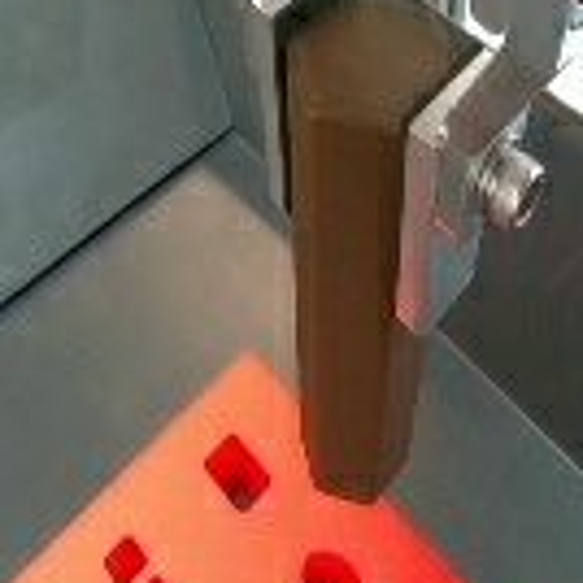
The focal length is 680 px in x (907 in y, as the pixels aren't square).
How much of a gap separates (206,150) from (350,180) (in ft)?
1.542

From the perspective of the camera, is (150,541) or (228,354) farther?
(228,354)

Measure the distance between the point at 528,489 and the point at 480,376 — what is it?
7.0cm

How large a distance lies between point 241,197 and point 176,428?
20.0cm

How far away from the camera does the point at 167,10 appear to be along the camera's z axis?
0.563 meters

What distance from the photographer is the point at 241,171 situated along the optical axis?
571mm

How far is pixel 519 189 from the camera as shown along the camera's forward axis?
11.2 cm

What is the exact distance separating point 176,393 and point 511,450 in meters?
0.227

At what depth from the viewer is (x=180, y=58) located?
22.42 inches

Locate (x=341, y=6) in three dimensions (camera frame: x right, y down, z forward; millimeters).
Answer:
(10, -43, 140)

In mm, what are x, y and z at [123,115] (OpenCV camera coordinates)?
(-130, -102, 547)

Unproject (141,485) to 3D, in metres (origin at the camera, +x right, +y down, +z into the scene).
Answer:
(-0.083, 0.081, 0.377)

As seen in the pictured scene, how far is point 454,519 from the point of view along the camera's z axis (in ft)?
1.355

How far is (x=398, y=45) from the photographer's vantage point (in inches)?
5.21

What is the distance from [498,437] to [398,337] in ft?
1.049

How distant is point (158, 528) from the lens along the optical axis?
364 millimetres

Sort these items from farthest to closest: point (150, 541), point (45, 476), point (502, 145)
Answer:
1. point (45, 476)
2. point (150, 541)
3. point (502, 145)

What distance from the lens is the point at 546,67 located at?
104 millimetres

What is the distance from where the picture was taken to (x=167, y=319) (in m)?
0.497

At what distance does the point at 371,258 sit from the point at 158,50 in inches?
18.21

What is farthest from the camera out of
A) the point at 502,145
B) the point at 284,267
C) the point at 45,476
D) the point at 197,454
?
the point at 284,267

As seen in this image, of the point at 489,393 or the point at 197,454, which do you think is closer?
the point at 197,454

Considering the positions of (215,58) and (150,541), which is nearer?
(150,541)
